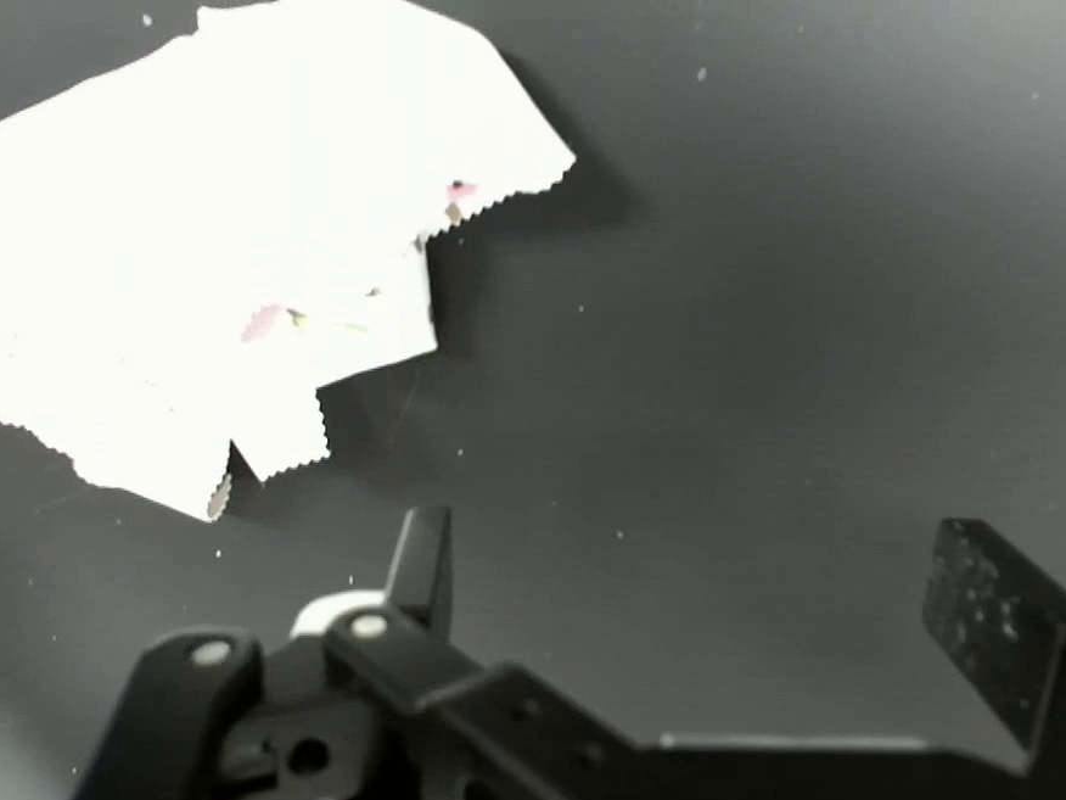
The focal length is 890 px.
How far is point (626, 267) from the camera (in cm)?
22.5
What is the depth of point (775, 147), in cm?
20.7
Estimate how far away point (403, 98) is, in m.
0.203
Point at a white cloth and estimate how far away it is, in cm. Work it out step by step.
Position in the image: (256, 284)
Edges: (151, 55), (327, 382)
Apparent size = √((327 - 151)² + (382 - 55)²) = 371 px
Physical size ≈ 9.5 cm
Distance from the camera = focal length · physical size / apparent size = 890 · 9.5 / 371 = 22.8 cm
